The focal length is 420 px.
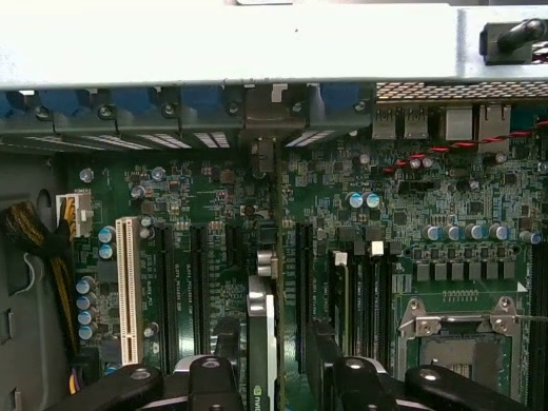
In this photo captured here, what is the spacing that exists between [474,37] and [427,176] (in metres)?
0.164

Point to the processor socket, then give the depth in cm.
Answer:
(456, 333), 25.9 cm

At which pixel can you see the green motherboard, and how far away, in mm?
(419, 190), 244 mm

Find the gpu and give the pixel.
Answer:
[262,369]

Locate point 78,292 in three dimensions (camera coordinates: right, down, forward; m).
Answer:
(-0.115, 0.051, 0.238)

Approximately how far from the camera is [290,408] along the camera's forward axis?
254 mm

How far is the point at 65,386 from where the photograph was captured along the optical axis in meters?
0.238

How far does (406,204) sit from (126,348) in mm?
185

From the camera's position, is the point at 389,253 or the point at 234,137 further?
the point at 389,253

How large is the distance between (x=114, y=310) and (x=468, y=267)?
0.214 meters

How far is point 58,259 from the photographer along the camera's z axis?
8.56 inches

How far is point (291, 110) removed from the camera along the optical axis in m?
0.135

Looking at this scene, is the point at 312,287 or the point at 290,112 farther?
the point at 312,287

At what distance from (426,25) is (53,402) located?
253 millimetres

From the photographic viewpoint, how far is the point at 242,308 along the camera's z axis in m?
0.249

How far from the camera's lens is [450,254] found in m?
0.255

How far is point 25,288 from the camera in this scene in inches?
7.66

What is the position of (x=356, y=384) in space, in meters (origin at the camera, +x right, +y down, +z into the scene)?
(0.020, 0.043, 0.101)

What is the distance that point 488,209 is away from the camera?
0.257m

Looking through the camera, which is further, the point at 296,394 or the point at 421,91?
the point at 296,394
